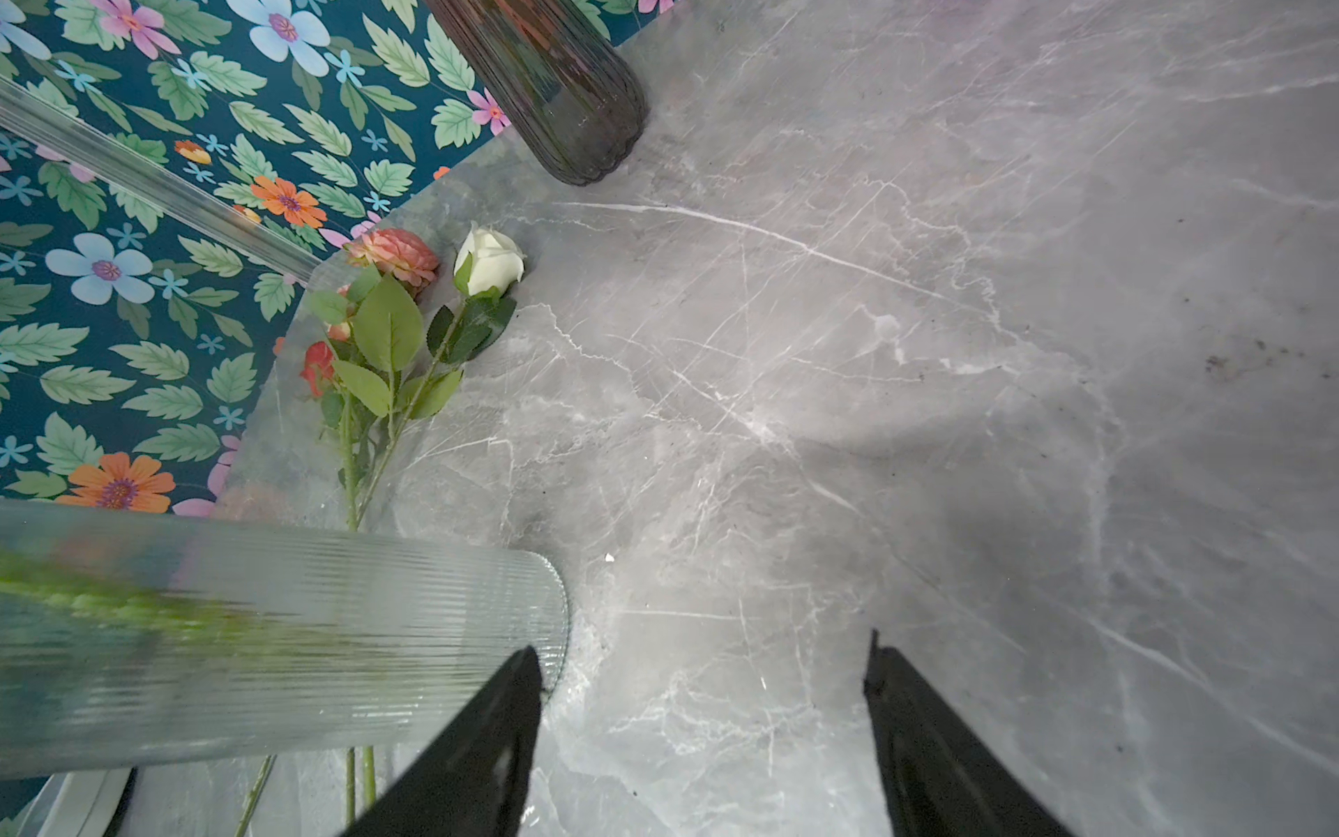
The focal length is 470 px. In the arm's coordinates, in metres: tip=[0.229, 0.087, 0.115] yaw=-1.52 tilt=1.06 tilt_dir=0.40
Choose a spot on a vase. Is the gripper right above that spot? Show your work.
Vase: at (565, 88)
Spot straight below the gripper: (847, 671)
Error right in the image ≈ -0.127 m
Error up in the image ≈ 0.348 m
Image right, in the arm's axes = (cos(yaw), sin(yaw)) = (cos(-1.52), sin(-1.52)) = (0.051, -0.999)
Image up, in the arm's axes = (-sin(yaw), cos(yaw)) = (0.999, 0.051)
Move = error right * image right + error up * image up = -0.127 * (0.051, -0.999) + 0.348 * (0.999, 0.051) = (0.341, 0.145) m
Target = tip + move = (0.229, 0.087) + (0.341, 0.145) = (0.570, 0.232) m
Distance to move = sqrt(0.341^2 + 0.145^2) = 0.371 m
Lined up (within 0.02 m)? 0.371 >= 0.02, so no
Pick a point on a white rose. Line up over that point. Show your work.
White rose: at (499, 266)
Spot straight below the gripper: (847, 671)
Error right in the image ≈ -0.226 m
Error up in the image ≈ 0.272 m
Image right, in the arm's axes = (cos(yaw), sin(yaw)) = (cos(-1.52), sin(-1.52)) = (0.051, -0.999)
Image up, in the arm's axes = (-sin(yaw), cos(yaw)) = (0.999, 0.051)
Move = error right * image right + error up * image up = -0.226 * (0.051, -0.999) + 0.272 * (0.999, 0.051) = (0.260, 0.240) m
Target = tip + move = (0.229, 0.087) + (0.260, 0.240) = (0.489, 0.327) m
Distance to move = sqrt(0.260^2 + 0.240^2) = 0.354 m
Lined up already (within 0.02 m)? 0.354 >= 0.02, so no
